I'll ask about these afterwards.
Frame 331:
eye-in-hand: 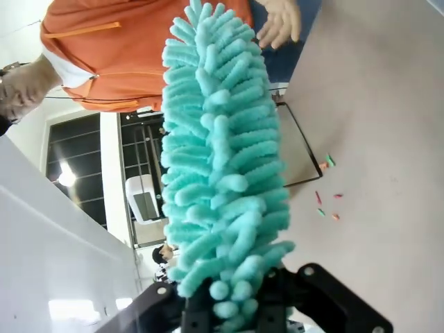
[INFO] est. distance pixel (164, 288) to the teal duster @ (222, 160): 0.06 m
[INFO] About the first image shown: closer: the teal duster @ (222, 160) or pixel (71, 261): the teal duster @ (222, 160)
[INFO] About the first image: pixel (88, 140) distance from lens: 5.90 m
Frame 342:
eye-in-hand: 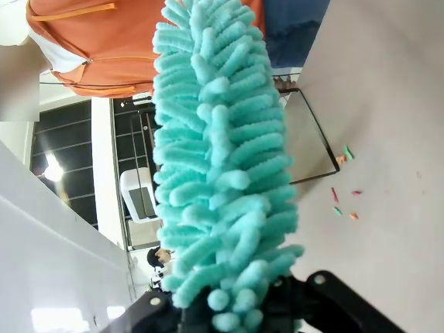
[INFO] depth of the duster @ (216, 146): 0.11 m
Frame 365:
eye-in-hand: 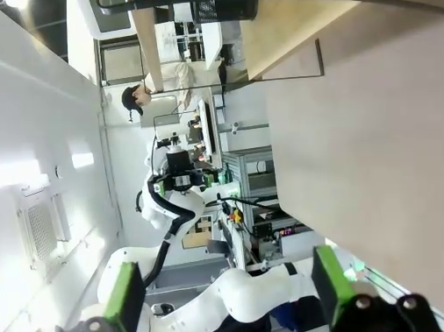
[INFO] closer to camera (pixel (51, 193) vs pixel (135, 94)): pixel (135, 94)
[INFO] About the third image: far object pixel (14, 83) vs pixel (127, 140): pixel (127, 140)
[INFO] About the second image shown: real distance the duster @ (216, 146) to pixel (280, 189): 0.03 m
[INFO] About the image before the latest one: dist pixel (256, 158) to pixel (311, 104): 0.48 m
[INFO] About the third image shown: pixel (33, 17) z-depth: 4.55 m
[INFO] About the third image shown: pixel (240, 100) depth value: 3.13 m
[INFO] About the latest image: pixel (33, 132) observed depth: 2.75 m
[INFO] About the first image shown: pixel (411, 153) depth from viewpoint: 0.27 m
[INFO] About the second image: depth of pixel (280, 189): 0.11 m
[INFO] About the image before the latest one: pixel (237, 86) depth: 0.12 m
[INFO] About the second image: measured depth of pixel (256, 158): 0.11 m
